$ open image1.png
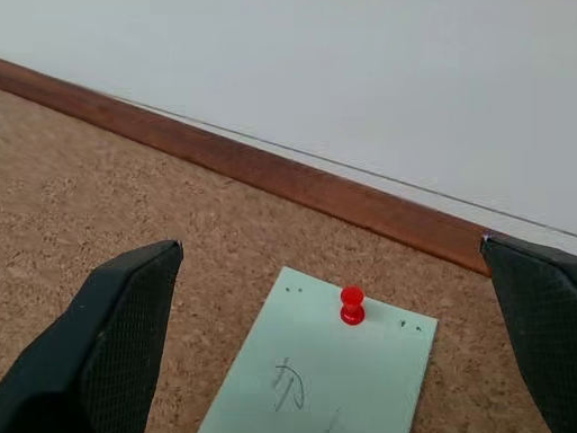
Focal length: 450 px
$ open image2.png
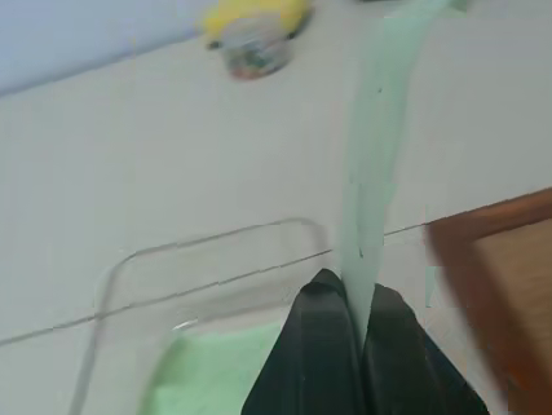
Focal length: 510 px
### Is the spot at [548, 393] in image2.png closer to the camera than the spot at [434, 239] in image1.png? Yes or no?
No

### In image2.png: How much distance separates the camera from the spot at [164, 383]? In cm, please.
24.1 centimetres

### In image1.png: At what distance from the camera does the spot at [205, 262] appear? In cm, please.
15.0 centimetres

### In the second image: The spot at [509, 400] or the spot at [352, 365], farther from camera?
The spot at [509, 400]

